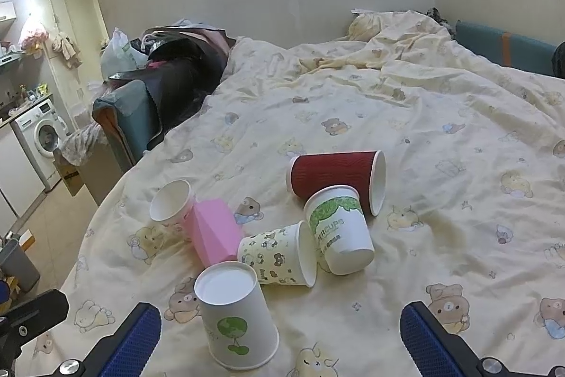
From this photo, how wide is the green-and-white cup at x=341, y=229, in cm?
6.0 cm.
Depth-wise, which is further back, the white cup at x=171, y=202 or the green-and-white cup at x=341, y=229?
The white cup.
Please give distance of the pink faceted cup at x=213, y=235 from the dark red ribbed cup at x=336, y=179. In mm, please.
166 mm.
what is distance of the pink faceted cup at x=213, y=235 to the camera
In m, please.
0.330 m.
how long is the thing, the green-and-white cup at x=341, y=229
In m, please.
0.099 m.
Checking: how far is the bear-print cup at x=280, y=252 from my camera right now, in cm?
28.3 cm.
